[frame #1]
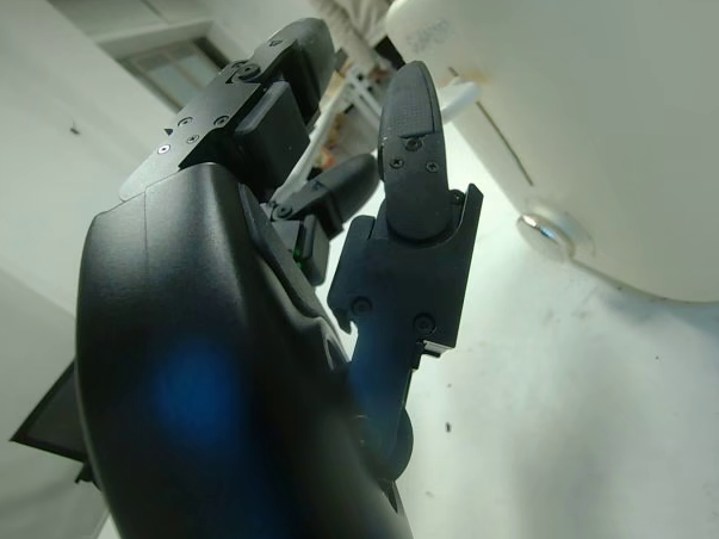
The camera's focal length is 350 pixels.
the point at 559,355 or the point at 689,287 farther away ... The point at 559,355
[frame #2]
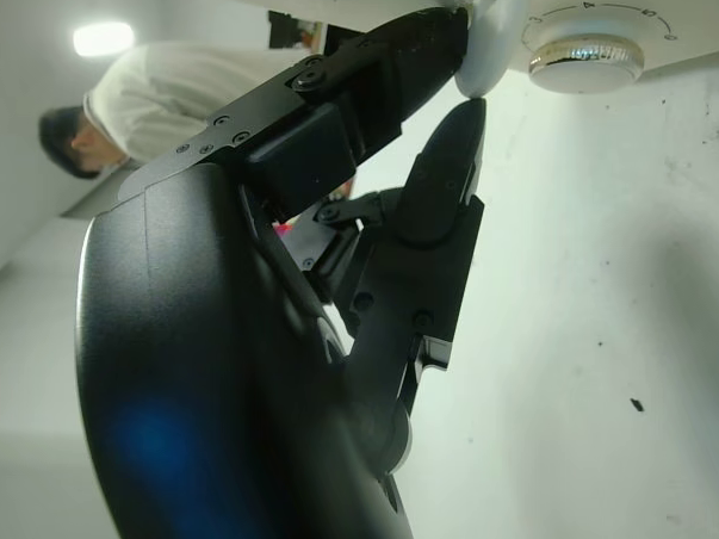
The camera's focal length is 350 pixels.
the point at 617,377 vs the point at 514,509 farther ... The point at 514,509
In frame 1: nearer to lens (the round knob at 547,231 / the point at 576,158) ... The point at 576,158
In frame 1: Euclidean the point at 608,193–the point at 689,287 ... 4.0 cm
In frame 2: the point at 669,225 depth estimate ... 6.1 cm
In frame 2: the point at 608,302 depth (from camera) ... 7.3 cm
